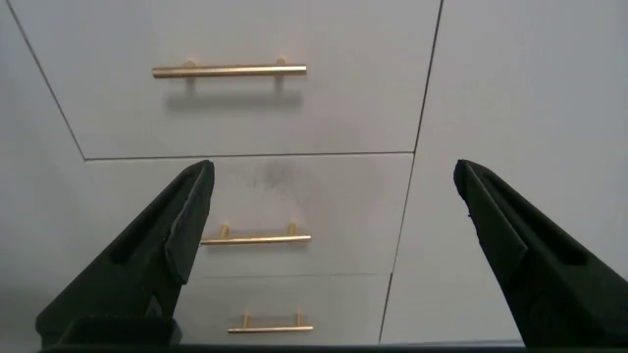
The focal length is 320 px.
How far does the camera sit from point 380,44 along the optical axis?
309 mm

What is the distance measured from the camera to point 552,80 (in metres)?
0.340

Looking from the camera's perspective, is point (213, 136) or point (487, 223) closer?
point (487, 223)

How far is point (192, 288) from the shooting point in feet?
1.726

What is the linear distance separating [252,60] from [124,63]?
0.122 m

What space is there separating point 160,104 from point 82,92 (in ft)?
0.243

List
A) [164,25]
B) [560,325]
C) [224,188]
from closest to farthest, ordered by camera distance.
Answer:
1. [560,325]
2. [164,25]
3. [224,188]

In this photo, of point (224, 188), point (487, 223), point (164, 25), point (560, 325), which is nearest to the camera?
point (560, 325)

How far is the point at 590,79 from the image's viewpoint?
1.121 feet

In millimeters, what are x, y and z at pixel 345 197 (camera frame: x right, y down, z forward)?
(44, 30, 423)

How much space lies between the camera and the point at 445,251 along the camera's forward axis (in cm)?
50.6

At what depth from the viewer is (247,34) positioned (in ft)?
0.974

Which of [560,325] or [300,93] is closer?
[560,325]

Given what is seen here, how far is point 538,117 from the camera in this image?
366 millimetres

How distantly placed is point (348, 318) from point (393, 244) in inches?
8.57

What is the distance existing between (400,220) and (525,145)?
0.180 metres

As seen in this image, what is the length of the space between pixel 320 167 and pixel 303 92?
97mm

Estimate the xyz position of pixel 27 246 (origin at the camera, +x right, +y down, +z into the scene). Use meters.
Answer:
(-0.405, 0.102, 0.452)

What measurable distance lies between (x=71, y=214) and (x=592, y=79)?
2.095 feet

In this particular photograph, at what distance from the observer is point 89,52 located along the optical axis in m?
0.298

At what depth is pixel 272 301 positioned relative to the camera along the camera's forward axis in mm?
564

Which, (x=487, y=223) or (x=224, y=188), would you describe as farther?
(x=224, y=188)

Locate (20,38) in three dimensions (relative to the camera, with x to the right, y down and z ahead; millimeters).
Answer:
(-263, -123, 287)
